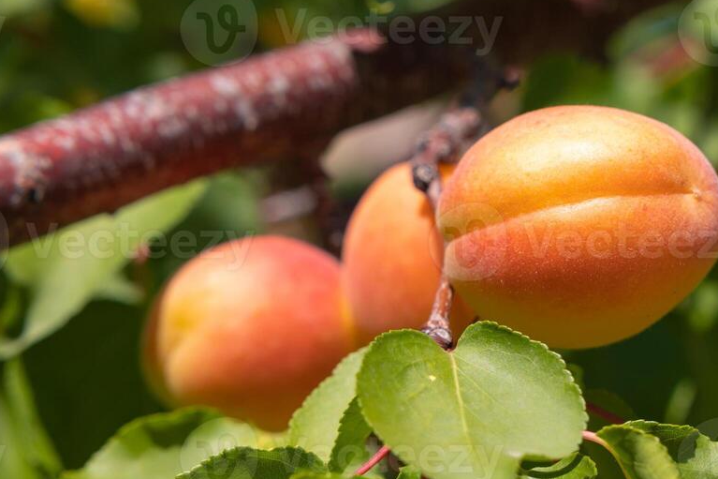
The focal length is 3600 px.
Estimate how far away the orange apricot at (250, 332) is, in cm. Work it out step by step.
Endpoints: (146, 342), (356, 340)
Physical size ≈ 4.1 cm
Size in the image = √((356 − 146)² + (342 − 340)²) = 210 px
Depth = focal length × physical size ÷ size in the image = 3600 × 4.1 ÷ 210 = 70.3 cm
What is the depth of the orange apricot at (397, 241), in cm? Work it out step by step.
Endpoints: (382, 173), (418, 329)
Physical size ≈ 3.0 cm
Size in the image = √((418 − 382)² + (329 − 173)²) = 160 px
Depth = focal length × physical size ÷ size in the image = 3600 × 3.0 ÷ 160 = 67.5 cm
